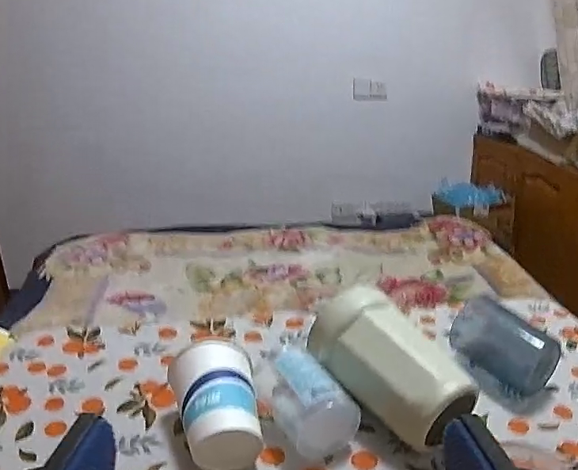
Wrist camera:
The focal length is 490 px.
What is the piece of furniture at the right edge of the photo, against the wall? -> It is a brown wooden cabinet.
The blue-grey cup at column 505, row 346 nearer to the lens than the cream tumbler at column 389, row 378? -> No.
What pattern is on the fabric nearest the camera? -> Orange fruit-like shapes and leaves
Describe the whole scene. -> Several containers lie on a surface covered with flowery and fruit-patterned fabric, in front of a plain pale wall. A wooden cabinet with things piled on top stands at the right. Dark gripper tips show at the bottom corners.
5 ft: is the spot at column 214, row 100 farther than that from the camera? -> Yes.
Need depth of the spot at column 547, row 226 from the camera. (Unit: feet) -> 6.0 ft.
